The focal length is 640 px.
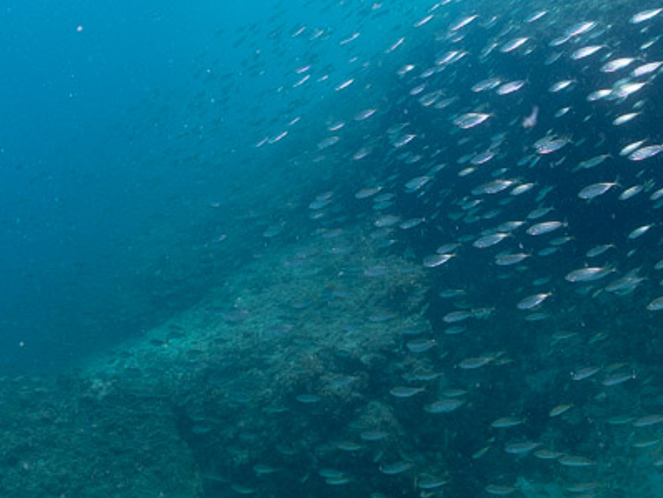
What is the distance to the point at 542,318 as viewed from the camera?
10263 mm

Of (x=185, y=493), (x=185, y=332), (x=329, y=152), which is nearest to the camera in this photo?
(x=185, y=493)

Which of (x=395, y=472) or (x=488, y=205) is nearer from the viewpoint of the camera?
(x=395, y=472)

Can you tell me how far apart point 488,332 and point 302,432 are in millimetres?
3523

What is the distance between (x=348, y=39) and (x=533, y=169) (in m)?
5.49

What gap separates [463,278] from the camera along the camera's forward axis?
1214 cm

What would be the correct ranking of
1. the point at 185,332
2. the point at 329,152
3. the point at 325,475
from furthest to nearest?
the point at 329,152, the point at 185,332, the point at 325,475

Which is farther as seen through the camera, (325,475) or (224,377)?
(224,377)

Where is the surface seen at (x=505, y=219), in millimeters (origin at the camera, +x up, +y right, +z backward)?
(621, 3569, -12665)

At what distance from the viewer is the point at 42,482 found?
35.8 ft

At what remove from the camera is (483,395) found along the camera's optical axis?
1005 cm

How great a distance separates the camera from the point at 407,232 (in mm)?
13829

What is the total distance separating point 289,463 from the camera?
9.68 meters

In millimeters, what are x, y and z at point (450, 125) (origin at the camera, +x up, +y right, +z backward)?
(2976, 2889, -14834)

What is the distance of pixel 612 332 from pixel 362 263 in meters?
5.40

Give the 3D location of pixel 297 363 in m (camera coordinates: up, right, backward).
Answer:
(-1.73, -0.48, -10.35)

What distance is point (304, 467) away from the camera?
31.4 feet

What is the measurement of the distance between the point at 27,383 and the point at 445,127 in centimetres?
1029

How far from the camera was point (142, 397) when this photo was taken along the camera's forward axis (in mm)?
12234

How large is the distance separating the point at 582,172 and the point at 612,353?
3.52 meters

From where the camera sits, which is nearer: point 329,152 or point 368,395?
point 368,395

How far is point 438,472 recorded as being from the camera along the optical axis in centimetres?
910

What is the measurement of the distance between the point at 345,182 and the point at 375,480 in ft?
29.6
